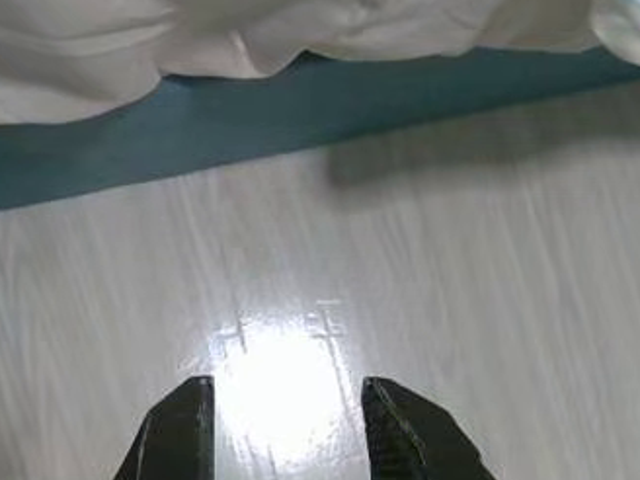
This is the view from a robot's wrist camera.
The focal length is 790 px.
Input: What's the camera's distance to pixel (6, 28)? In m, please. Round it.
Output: 0.36 m.
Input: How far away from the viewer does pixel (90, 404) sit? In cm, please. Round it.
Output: 62 cm.
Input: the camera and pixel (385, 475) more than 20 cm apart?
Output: No.
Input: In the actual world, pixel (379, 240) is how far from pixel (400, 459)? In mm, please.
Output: 609 mm.
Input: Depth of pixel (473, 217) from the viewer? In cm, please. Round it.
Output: 72 cm.
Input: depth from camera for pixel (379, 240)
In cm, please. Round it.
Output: 70 cm.
